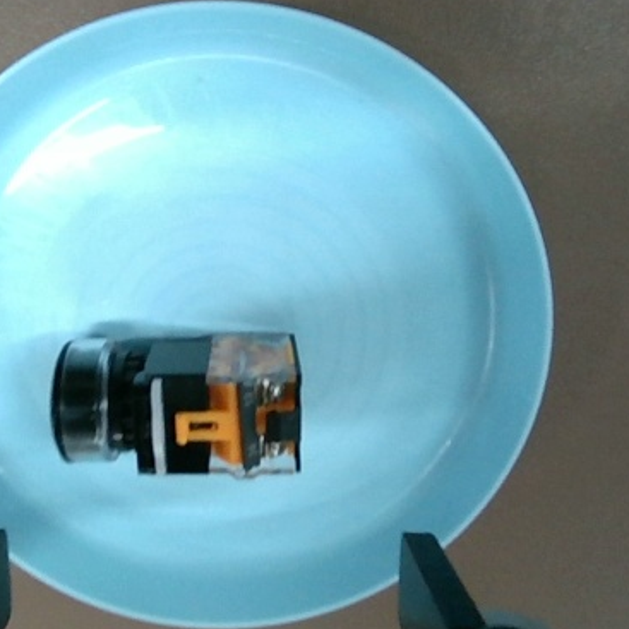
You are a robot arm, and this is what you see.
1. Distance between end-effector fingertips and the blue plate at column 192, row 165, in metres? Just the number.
0.105
